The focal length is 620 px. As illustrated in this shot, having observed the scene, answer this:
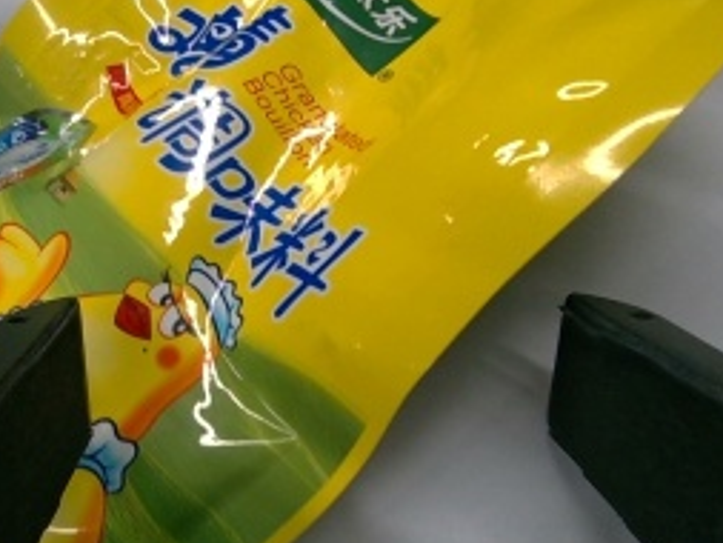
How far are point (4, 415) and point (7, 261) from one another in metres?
0.059

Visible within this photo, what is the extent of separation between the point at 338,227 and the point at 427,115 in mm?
28

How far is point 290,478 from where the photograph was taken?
94 mm

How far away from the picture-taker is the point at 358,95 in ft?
0.407

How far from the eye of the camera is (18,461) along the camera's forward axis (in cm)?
6.3

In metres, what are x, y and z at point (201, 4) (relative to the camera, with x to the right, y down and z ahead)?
(-0.039, -0.065, 0.147)

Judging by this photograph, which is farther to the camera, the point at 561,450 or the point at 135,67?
the point at 135,67

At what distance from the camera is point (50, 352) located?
7.1 centimetres

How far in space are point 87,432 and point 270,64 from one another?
0.079m

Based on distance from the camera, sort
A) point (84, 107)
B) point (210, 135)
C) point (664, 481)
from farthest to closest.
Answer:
point (84, 107) → point (210, 135) → point (664, 481)

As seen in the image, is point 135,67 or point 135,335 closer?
point 135,335

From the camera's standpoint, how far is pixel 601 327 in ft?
0.267

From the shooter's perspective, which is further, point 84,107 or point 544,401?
point 84,107

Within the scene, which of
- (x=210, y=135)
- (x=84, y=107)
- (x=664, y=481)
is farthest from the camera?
(x=84, y=107)

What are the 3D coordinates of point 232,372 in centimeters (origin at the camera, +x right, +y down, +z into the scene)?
(-2.1, 1.7, 10.0)

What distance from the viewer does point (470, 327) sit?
121 millimetres

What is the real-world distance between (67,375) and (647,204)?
10.9 cm

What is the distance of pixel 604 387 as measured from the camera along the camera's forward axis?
0.265ft

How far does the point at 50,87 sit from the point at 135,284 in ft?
0.250

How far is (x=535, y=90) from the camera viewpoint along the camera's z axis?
4.16 inches

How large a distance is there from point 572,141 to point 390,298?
0.114 feet

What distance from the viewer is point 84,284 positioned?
0.104 meters

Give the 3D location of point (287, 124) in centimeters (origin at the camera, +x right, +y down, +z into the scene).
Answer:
(-1.5, -2.8, 12.0)
